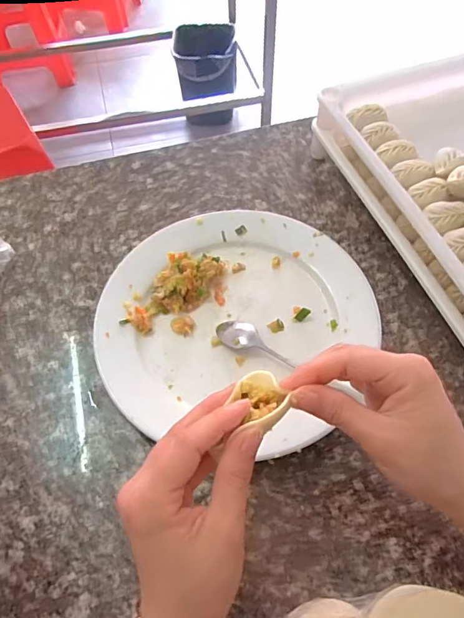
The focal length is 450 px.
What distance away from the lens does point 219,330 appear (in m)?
0.410

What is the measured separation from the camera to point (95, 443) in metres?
0.374

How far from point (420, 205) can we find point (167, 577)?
34.5 cm

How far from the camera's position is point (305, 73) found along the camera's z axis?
261.2cm

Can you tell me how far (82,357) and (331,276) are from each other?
0.244m

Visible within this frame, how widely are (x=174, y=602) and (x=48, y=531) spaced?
6.43 inches

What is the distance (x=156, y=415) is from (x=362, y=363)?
7.21 inches

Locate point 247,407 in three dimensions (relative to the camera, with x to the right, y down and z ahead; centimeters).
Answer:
(0.9, 5.5, 25.3)

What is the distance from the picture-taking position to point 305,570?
1.062 ft

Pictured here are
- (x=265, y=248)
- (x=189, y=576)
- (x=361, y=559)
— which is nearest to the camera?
(x=189, y=576)

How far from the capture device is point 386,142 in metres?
0.433

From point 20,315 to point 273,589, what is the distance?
1.072 feet

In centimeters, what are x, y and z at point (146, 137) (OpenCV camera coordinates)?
(-32.5, -64.8, 171.2)

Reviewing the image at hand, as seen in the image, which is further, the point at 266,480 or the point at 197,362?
the point at 197,362

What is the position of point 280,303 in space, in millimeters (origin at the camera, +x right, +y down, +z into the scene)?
(46, -6, 428)

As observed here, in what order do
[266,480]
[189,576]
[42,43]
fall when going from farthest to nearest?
[42,43] > [266,480] > [189,576]

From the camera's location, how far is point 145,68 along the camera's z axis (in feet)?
6.129

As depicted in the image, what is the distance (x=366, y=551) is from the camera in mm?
328

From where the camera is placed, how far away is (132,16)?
215.4cm

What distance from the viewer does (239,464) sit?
0.797ft

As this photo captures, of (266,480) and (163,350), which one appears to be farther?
(163,350)

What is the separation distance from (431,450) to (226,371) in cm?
18.7

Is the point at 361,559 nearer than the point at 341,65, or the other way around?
the point at 361,559
